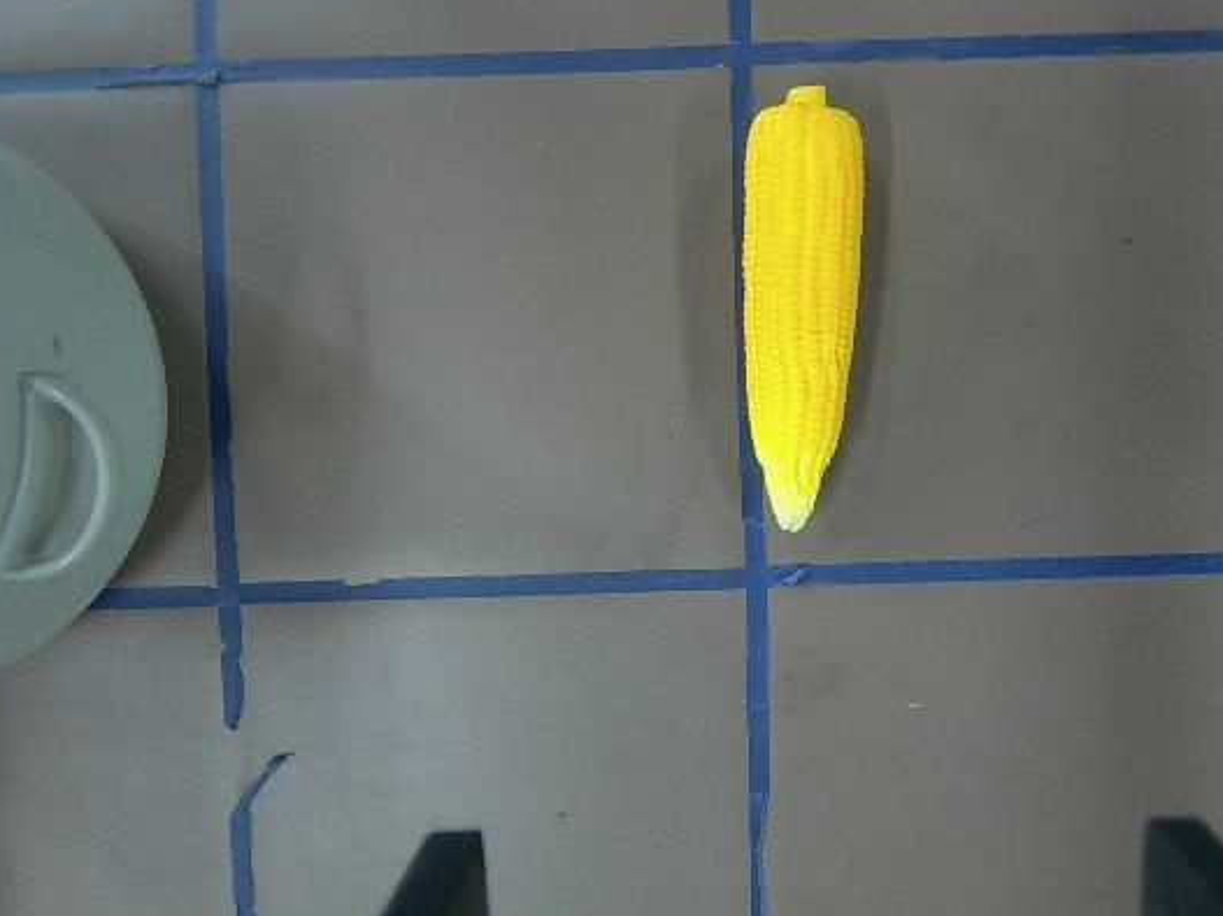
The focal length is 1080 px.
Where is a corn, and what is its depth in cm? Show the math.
Position in the image: (803, 156)
Edge pixels: (794, 531), (806, 87)
Size in pixels = sqrt((806 - 794)^2 + (531 - 87)^2) = 444 px
Actual size ≈ 18.9 cm
Depth = focal length * actual size / size in pixels = 1080 * 18.9 / 444 = 46.0 cm
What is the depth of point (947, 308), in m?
0.492
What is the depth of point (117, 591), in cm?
49.8
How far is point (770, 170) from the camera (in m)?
0.447
